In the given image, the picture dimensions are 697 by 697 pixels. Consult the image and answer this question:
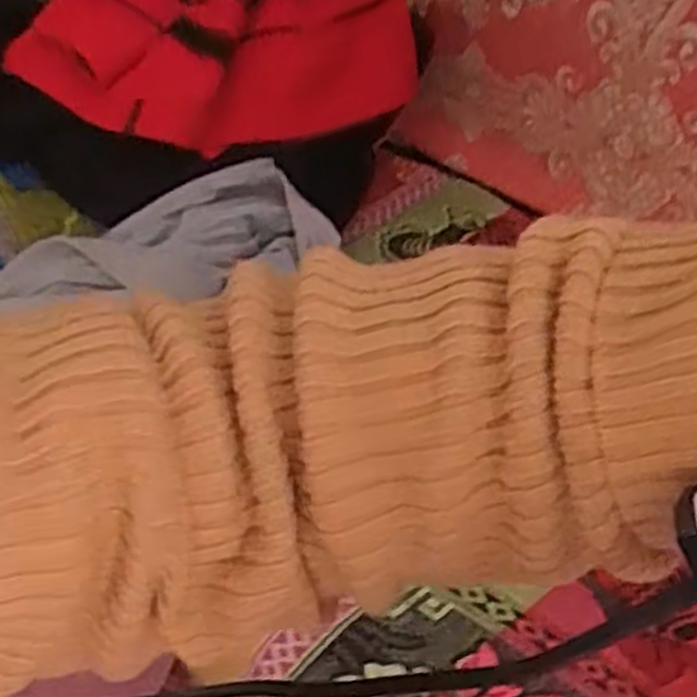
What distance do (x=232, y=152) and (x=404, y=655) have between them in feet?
1.529

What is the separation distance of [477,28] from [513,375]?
799mm

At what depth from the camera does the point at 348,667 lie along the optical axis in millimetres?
562

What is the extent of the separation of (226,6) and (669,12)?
0.382 metres

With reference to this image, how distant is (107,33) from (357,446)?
716 millimetres

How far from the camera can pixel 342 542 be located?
204 millimetres

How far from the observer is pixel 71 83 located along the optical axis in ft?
2.643

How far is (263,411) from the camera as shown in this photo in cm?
20.0

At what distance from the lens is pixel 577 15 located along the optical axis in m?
0.824

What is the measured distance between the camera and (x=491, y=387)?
191mm

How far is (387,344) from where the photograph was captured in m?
0.200

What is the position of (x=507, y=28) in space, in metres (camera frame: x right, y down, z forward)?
(0.159, -0.309, 0.894)

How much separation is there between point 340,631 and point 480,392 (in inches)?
16.88

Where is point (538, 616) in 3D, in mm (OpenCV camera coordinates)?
(132, 186, 575)

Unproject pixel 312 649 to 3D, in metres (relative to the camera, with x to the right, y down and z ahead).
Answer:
(-0.023, 0.208, 0.576)

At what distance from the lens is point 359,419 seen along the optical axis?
19.5 centimetres

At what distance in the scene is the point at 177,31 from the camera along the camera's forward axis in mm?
838
